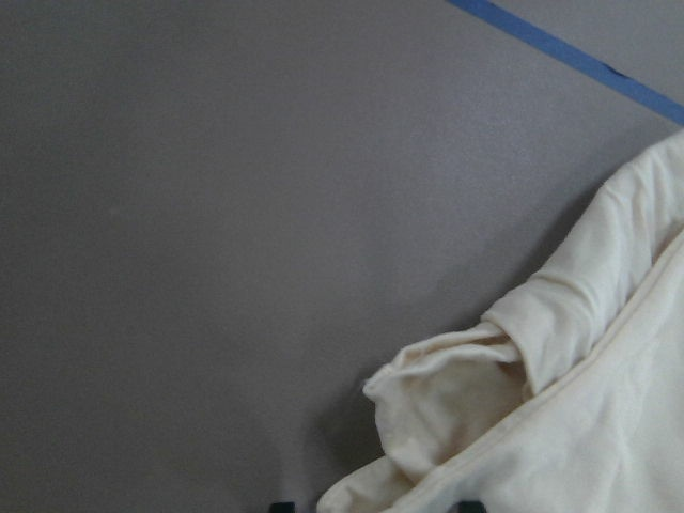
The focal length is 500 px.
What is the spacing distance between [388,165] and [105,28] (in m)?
0.108

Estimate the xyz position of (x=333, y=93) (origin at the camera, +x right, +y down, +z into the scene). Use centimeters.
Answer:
(-0.3, -6.1, 18.3)

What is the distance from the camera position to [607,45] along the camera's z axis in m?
0.220

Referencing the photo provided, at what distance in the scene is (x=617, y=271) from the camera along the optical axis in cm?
17.7

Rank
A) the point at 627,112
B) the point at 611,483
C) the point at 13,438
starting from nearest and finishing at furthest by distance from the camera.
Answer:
the point at 13,438, the point at 611,483, the point at 627,112

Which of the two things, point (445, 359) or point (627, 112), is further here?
point (627, 112)

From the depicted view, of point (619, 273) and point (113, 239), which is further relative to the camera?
point (619, 273)

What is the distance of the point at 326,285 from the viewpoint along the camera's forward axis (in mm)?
170

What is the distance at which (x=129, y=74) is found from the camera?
0.551ft

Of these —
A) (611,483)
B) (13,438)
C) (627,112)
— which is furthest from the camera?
(627,112)

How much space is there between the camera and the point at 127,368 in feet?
0.500

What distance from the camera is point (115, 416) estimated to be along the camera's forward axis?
150mm

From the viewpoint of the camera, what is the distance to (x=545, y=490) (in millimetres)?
155

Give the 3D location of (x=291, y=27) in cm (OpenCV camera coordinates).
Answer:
(-1.9, -8.6, 18.5)

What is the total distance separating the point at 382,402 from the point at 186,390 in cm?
6.1

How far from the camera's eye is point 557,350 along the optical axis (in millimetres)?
160

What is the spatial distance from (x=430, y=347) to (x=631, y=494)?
8.9cm

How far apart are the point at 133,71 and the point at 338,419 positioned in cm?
13.6

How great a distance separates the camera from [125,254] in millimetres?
158

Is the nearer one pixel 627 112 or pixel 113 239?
pixel 113 239

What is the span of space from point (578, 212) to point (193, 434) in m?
0.168

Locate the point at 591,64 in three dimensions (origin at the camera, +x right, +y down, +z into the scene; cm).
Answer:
(10.8, -8.5, 21.5)
